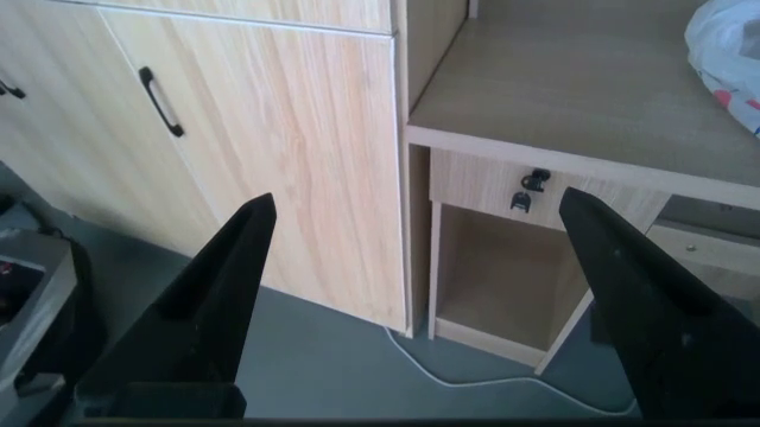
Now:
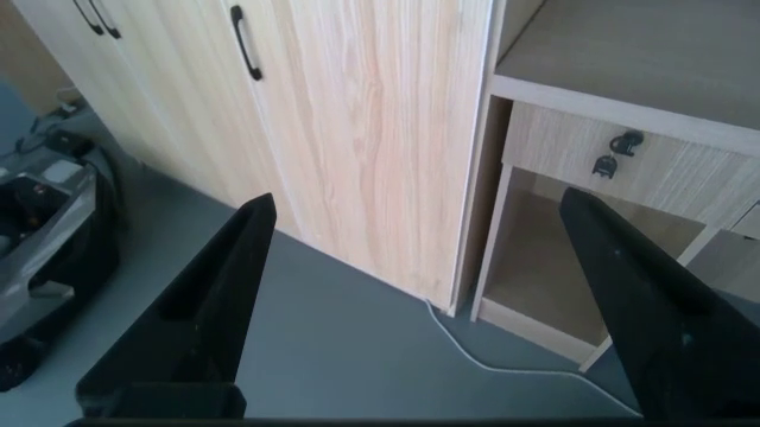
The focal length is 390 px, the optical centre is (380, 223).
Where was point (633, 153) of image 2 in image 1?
[543, 189]
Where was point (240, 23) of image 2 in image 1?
[151, 84]
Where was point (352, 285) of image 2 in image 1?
[309, 318]
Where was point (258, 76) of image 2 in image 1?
[179, 132]
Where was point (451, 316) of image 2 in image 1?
[410, 337]
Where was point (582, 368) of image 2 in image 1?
[537, 371]
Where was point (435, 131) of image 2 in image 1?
[362, 176]
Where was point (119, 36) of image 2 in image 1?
[23, 95]
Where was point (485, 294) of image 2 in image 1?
[438, 315]
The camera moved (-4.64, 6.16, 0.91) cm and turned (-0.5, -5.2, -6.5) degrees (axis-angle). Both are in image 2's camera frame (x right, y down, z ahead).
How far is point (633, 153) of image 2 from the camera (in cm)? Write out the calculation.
Match in image 1: (543, 189)
Lens distortion: small
Without the rotation = (543, 189) rotated by (0.5, 5.2, 6.5) degrees = (590, 206)
Shift in y = 206 - 153 = 53 px
Pixels from centre = 206 - 223 = -17 px
Depth = (focal length · move down - pixels from centre · move ahead) / shift = (390 · 6.16 - (-17) · 0.91) / 53 = (2402.4 - (-15.47)) / 53 = 2417.87 / 53 = 45.6 cm
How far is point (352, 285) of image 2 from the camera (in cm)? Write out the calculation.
Match in image 1: (309, 318)
Lens distortion: small
Without the rotation = (309, 318) rotated by (0.5, 5.2, 6.5) degrees = (335, 307)
Shift in y = 307 - 285 = 22 px
Pixels from centre = 307 - 223 = 84 px
Depth = (focal length · move down - pixels from centre · move ahead) / shift = (390 · 6.16 - 84 · 0.91) / 22 = (2402.4 - 76.44) / 22 = 2325.96 / 22 = 105.7 cm
